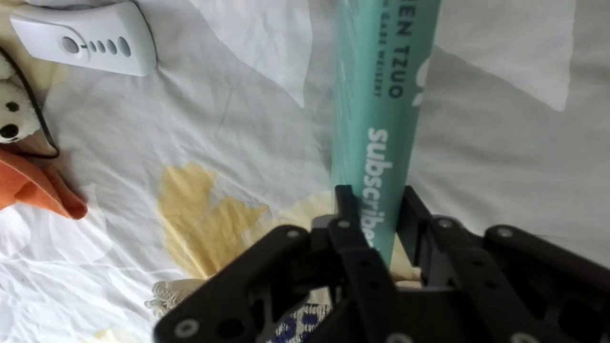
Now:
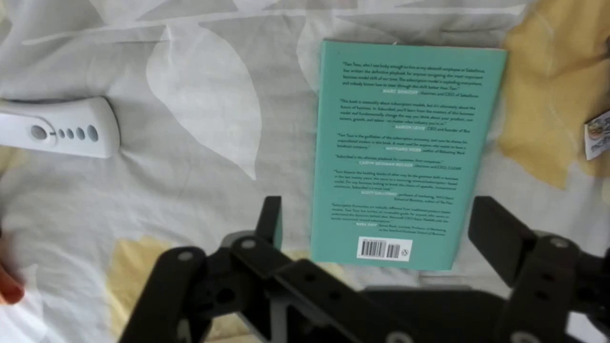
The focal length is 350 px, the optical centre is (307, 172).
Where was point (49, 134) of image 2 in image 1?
[81, 47]
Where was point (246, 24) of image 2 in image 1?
out of view
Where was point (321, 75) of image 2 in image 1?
out of view
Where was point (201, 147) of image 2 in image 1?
[242, 65]
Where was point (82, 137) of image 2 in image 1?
[114, 51]
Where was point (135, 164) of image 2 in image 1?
[173, 84]
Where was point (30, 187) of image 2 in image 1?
[76, 107]
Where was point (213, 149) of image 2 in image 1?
[256, 68]
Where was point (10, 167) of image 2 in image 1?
[53, 84]
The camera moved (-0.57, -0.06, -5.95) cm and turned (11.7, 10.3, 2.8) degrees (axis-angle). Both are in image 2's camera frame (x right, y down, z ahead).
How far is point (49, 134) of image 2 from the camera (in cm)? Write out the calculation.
Same point in image 1: (81, 47)
Lens distortion: small
Corrected for the turn = (81, 47) rotated by (-11.7, -10.3, -2.8) degrees = (-11, 125)
Disparity in x = -11 − 49 = -60 px
Pixels from centre = -11 − 307 = -318 px
Depth = (focal length × move right − pixels from centre × move ahead) / disparity = (350 × (-0.57) − (-318) × (-5.95)) / (-60) = (-199.5 − 1892.1) / (-60) = -2091.6 / (-60) = 34.9 cm
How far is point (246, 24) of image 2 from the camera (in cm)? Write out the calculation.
Same point in image 1: out of view, so can't triangulate
Estimated depth ≈ 32.0 cm
